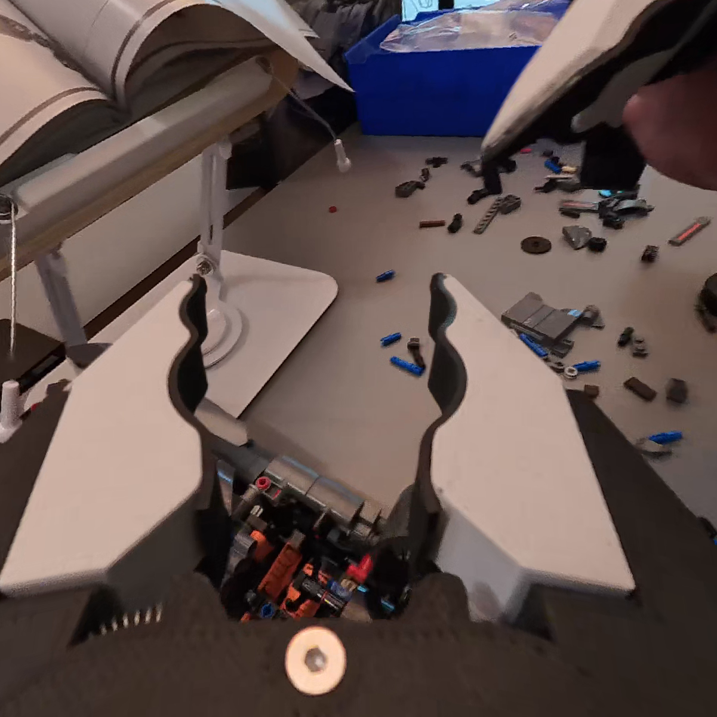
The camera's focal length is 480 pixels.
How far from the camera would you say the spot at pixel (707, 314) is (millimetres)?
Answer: 351 mm.
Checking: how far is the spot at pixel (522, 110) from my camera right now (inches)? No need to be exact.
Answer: 4 in.
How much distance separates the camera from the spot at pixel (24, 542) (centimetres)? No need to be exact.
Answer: 6 cm.
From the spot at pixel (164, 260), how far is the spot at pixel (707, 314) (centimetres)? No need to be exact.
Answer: 46 cm.
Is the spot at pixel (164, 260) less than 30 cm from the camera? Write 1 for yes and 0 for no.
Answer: 0
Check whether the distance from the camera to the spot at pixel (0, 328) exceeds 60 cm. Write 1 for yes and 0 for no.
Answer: 0
